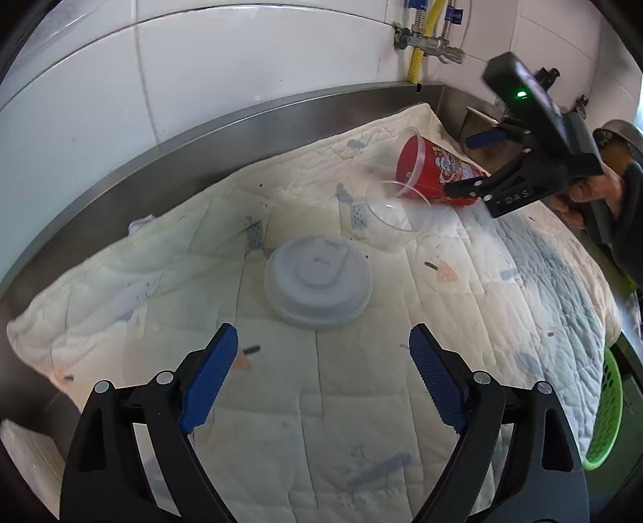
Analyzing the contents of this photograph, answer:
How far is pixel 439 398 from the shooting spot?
70 millimetres

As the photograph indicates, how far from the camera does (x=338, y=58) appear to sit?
8.97 inches

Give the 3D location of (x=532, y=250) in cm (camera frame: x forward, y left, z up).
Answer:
(25.8, -29.9, 1.3)

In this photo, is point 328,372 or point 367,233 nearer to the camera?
point 328,372

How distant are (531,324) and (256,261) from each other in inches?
11.63

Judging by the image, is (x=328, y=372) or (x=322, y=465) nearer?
(x=322, y=465)

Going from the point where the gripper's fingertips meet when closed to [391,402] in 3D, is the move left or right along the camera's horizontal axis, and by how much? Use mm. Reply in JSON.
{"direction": "right", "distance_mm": 49}

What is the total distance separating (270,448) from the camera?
12.6cm

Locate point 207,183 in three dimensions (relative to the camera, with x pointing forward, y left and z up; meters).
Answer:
(0.184, 0.097, 0.064)

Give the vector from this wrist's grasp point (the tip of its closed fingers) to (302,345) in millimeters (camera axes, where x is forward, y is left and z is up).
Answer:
(47, 15, -29)

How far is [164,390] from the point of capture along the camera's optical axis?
0.06 metres

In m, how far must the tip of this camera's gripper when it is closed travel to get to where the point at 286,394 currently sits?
0.07

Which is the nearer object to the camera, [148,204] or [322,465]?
[322,465]

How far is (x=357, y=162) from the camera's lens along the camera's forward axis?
0.32m

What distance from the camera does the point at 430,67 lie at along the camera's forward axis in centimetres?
39.9

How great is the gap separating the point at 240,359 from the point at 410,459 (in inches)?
5.70

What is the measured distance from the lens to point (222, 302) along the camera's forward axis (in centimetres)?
19.2

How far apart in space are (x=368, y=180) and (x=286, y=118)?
0.14m

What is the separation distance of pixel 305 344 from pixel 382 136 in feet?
1.07

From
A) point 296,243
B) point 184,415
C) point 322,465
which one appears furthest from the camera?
point 296,243

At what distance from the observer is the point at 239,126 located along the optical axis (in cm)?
17.6

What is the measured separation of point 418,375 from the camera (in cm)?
16.5

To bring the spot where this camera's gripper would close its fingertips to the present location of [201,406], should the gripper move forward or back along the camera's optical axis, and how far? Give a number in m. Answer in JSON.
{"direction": "back", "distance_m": 0.066}

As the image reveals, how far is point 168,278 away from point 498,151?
53.1cm

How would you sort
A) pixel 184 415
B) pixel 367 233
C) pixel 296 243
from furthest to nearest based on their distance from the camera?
pixel 367 233 > pixel 296 243 > pixel 184 415

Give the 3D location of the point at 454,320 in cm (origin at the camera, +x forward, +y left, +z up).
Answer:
(19.5, -11.8, -5.4)

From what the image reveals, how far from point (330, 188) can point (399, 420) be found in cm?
25.3
